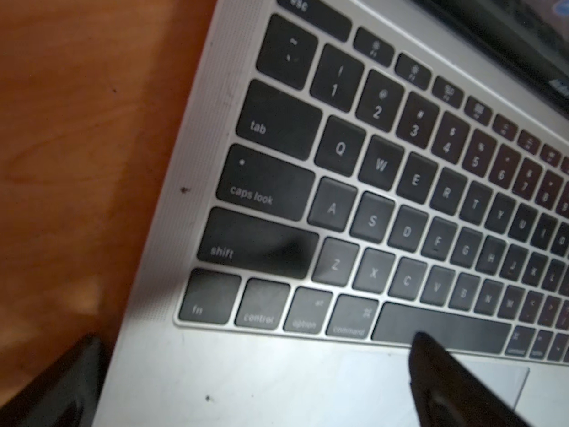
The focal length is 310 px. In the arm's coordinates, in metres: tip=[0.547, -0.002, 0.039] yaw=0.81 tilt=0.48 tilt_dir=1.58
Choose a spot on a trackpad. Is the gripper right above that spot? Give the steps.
Trackpad: at (368, 425)
Spot straight below the gripper: (243, 328)
Offset right in the picture ≈ 0.059 m
Offset up in the picture ≈ -0.059 m
Picture right, in the arm's axes = (cos(yaw), sin(yaw)) = (cos(0.81), sin(0.81)) = (0.689, 0.724)
Picture up, in the arm's axes = (-sin(yaw), cos(yaw)) = (-0.724, 0.689)
Move = offset right * picture right + offset up * picture up = 0.059 * (0.689, 0.724) + (-0.059) * (-0.724, 0.689) = (0.083, 0.002) m
New position = tip + move = (0.547, -0.002) + (0.083, 0.002) = (0.630, 0.000) m
Length of the move = sqrt(0.083^2 + 0.002^2) = 0.083 m
Lined up (within 0.02 m)? 0.083 >= 0.02, so no
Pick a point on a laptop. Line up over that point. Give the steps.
Laptop: at (426, 165)
Spot straight below the gripper: (243, 328)
Offset right in the picture ≈ 0.078 m
Offset up in the picture ≈ 0.049 m
Picture right, in the arm's axes = (cos(yaw), sin(yaw)) = (cos(0.81), sin(0.81)) = (0.689, 0.724)
Picture up, in the arm's axes = (-sin(yaw), cos(yaw)) = (-0.724, 0.689)
Move = offset right * picture right + offset up * picture up = 0.078 * (0.689, 0.724) + 0.049 * (-0.724, 0.689) = (0.018, 0.090) m
New position = tip + move = (0.547, -0.002) + (0.018, 0.090) = (0.565, 0.088) m
Length of the move = sqrt(0.018^2 + 0.090^2) = 0.092 m
Lined up before moving (within 0.02 m)? 0.092 >= 0.02, so no
